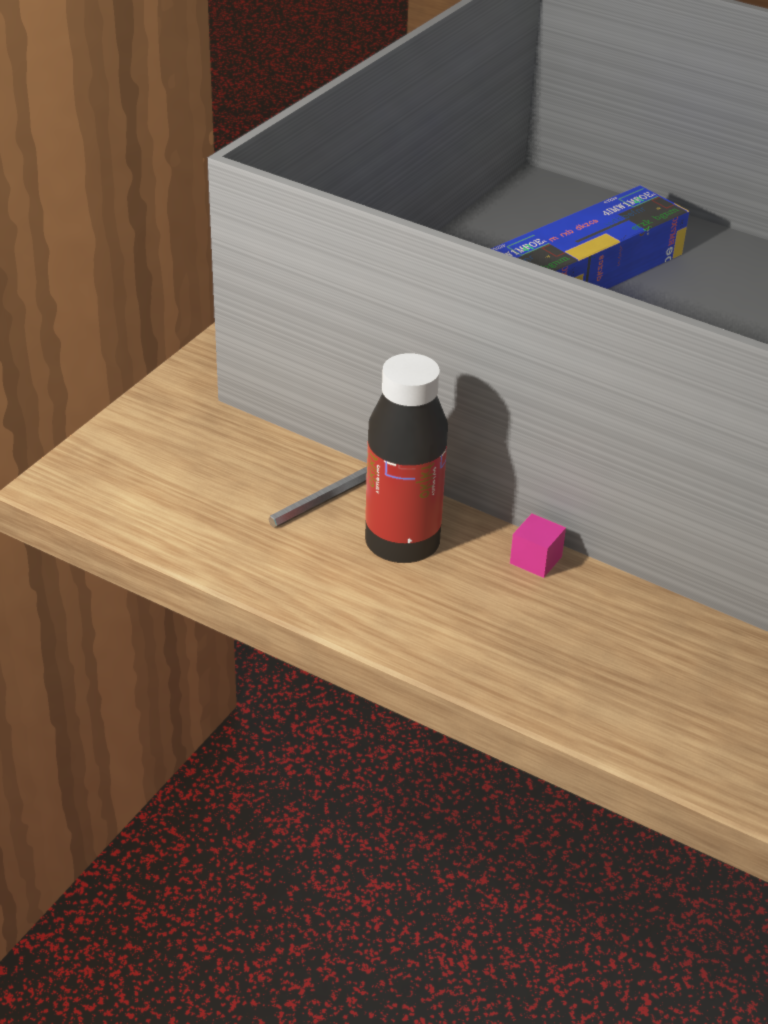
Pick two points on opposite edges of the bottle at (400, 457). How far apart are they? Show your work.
Real size ≈ 4.2 cm
Edges: (367, 456), (445, 459)
Size in pixels = √((445 - 367)² + (459 - 456)²) = 78 px
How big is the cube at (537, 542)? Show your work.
Real size ≈ 3.1 cm
Edges: (526, 570), (547, 520)
Size in pixels = √((547 - 526)² + (570 - 520)²) = 54 px
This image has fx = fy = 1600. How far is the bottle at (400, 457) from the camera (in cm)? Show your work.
Distance from the camera = focal length · real size / size in pixels = 1600 · 4.2 / 78 = 86.2 cm
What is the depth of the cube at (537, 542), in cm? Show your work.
Distance from the camera = focal length · real size / size in pixels = 1600 · 3.1 / 54 = 91.9 cm
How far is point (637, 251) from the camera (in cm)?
113.0
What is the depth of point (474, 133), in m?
1.178
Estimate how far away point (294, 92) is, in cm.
350.0
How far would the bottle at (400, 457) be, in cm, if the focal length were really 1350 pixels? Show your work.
Distance from the camera = focal length · real size / size in pixels = 1350 · 4.2 / 78 = 72.7 cm
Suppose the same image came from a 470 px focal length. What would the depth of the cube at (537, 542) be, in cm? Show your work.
Distance from the camera = focal length · real size / size in pixels = 470 · 3.1 / 54 = 27.0 cm
